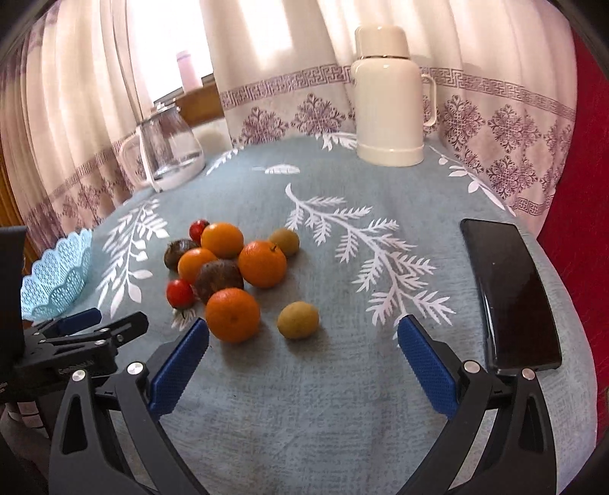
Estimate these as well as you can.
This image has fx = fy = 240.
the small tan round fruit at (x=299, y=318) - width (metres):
0.027
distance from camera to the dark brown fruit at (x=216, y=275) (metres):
0.181
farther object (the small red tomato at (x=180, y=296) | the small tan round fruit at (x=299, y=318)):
small red tomato
